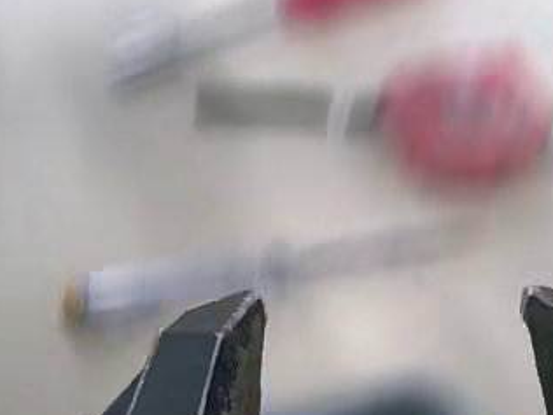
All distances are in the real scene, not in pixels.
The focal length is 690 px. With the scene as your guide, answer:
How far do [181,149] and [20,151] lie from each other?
61 millimetres

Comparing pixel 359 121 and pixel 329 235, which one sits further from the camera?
pixel 359 121

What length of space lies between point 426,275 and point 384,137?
6.7 centimetres

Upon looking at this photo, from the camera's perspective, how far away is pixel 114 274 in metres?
0.21

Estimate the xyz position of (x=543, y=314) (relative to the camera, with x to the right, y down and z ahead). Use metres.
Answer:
(0.035, 0.014, 0.088)

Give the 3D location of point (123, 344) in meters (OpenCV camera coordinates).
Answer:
(-0.043, 0.038, 0.194)

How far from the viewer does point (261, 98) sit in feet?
0.90

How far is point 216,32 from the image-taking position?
1.015 ft

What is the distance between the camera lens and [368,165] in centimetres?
23.9

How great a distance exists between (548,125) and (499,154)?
28mm

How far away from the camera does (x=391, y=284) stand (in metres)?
0.20

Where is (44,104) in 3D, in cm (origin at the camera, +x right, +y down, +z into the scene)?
(-9.2, -4.0, 28.5)

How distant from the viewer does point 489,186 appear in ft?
0.74

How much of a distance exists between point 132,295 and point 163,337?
0.441 feet

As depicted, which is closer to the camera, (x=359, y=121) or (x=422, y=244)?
(x=422, y=244)

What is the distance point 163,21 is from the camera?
32.2 centimetres

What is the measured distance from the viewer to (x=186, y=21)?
0.32 meters

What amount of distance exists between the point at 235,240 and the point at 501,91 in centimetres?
11.1

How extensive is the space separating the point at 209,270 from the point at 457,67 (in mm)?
134

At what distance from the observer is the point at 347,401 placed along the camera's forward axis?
167mm
